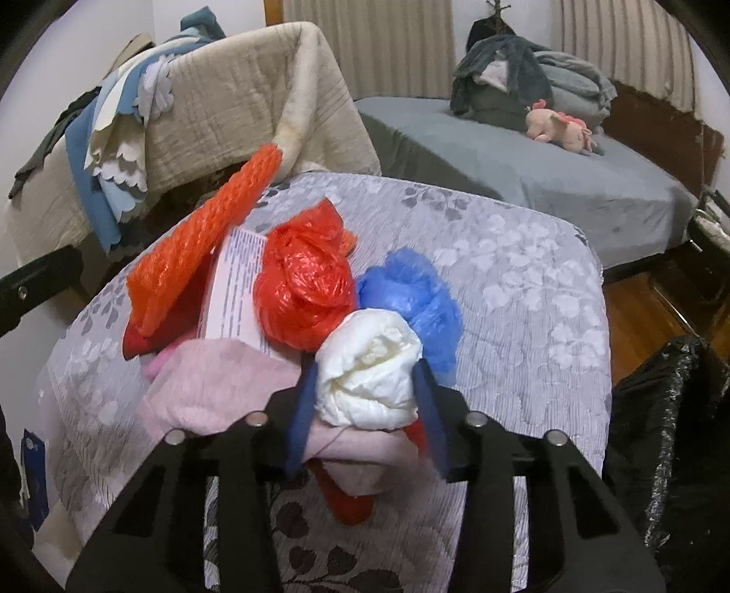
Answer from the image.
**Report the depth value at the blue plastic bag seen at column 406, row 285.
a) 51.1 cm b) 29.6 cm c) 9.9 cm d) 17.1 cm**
d)

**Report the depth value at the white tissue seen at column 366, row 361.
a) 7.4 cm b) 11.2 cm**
b)

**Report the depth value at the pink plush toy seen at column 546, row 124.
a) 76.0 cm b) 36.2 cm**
a)

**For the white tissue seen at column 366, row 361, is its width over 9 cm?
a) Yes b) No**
b)

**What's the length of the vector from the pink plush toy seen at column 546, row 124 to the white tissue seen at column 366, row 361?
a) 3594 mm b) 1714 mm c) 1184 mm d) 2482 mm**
c)

